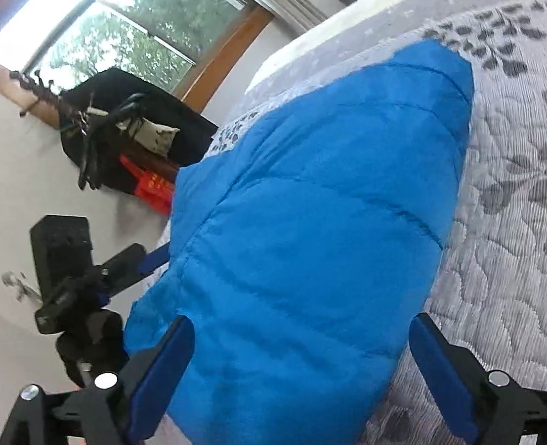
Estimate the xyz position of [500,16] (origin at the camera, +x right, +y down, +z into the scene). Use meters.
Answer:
(0.239, -0.233, 0.203)

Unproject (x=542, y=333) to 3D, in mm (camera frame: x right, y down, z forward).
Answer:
(136, 56, 101)

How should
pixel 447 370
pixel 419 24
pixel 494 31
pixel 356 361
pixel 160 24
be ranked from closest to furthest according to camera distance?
pixel 447 370 → pixel 356 361 → pixel 494 31 → pixel 419 24 → pixel 160 24

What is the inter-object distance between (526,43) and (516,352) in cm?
26.6

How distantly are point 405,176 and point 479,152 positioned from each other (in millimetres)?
97

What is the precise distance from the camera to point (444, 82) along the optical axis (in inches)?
6.09

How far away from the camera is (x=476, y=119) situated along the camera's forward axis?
0.642 ft

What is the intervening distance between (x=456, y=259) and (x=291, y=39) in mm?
2288

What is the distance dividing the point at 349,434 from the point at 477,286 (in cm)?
11.1

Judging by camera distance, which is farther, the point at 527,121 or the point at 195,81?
the point at 195,81

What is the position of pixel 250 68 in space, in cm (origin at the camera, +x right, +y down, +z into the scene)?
(-16.8, -102.1, 182.9)

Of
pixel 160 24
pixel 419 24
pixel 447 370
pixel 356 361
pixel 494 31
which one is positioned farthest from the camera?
pixel 160 24

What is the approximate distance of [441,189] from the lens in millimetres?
146

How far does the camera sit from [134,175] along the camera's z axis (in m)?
1.26

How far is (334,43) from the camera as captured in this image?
0.52 metres

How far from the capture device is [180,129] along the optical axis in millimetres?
1275

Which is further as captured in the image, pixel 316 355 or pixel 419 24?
pixel 419 24

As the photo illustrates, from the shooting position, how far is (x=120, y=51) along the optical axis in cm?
149.4

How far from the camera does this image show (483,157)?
17.8 centimetres

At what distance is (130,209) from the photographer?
1.40 m

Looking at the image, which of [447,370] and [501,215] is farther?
[501,215]

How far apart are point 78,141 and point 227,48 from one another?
112.5 cm

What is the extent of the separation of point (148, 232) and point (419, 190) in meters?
1.49
